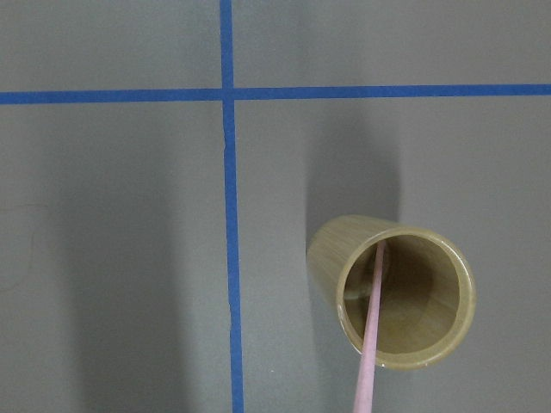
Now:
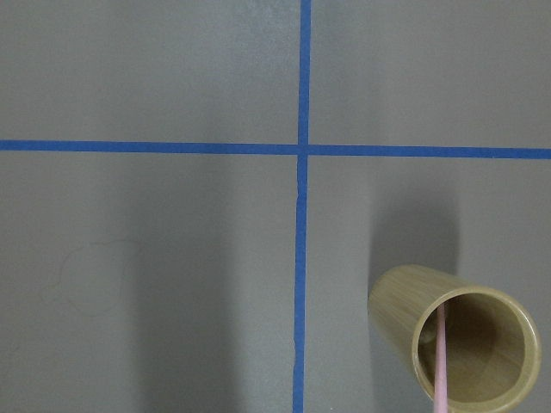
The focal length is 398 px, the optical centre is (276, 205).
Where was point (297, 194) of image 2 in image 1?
[224, 145]
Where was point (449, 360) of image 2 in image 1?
[387, 311]
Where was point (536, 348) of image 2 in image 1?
[470, 290]
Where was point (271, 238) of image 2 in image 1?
[198, 194]
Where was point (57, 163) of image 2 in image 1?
out of view
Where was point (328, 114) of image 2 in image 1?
[254, 53]
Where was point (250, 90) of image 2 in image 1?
[164, 27]
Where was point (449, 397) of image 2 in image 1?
[380, 350]
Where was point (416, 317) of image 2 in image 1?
[340, 265]
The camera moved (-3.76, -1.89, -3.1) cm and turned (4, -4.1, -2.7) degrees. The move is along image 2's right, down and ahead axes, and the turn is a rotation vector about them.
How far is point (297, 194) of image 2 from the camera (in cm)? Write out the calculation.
Same point in image 1: (224, 145)
Lens distortion: small
Corrected for the turn = (224, 145) rotated by (-4, 4.1, 2.7) degrees = (255, 172)
Parallax in x = 255 - 297 = -42 px
Pixels from centre = 255 - 276 = -21 px
Depth = (focal length * move right - pixels from centre * move ahead) / parallax = (398 * (-3.76) - (-21) * (-3.1)) / (-42) = (-1496.48 - 65.1) / (-42) = -1561.58 / (-42) = 37.2 cm
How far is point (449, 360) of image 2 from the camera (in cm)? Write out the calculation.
Same point in image 1: (387, 311)
Lens distortion: small
Corrected for the turn = (387, 311) rotated by (-4, 4.1, 2.7) degrees = (415, 350)
Parallax in x = 415 - 449 = -34 px
Pixels from centre = 415 - 276 = 139 px
Depth = (focal length * move right - pixels from centre * move ahead) / parallax = (398 * (-3.76) - 139 * (-3.1)) / (-34) = (-1496.48 - (-430.9)) / (-34) = -1065.58 / (-34) = 31.3 cm
